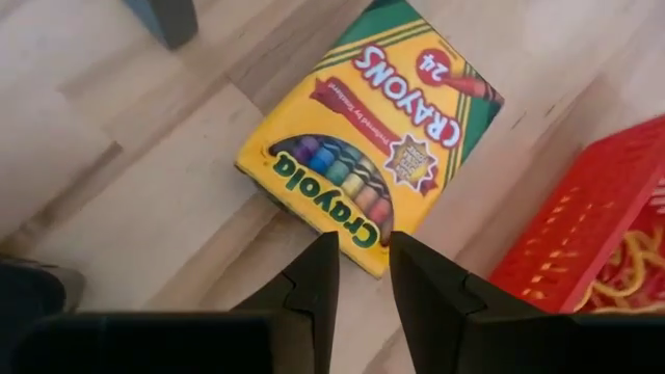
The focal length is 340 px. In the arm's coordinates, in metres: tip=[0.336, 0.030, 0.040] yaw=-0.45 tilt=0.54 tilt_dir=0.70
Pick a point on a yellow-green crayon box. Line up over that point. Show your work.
Yellow-green crayon box: at (379, 135)
Where the gripper would land: (350, 247)
Offset right in the picture ≈ 0.011 m
Offset up in the picture ≈ 0.043 m
Picture right, in the arm's axes = (cos(yaw), sin(yaw)) = (cos(-0.45), sin(-0.45)) = (0.900, -0.435)
Picture up, in the arm's axes = (-sin(yaw), cos(yaw)) = (0.435, 0.900)
Move = offset right × picture right + offset up × picture up = 0.011 × (0.900, -0.435) + 0.043 × (0.435, 0.900) = (0.029, 0.034) m
Target = tip + move = (0.336, 0.030) + (0.029, 0.034) = (0.365, 0.064) m
Length of the move = √(0.029² + 0.034²) = 0.045 m
Lined up before the move (within 0.02 m)? 0.045 ≥ 0.02, so no
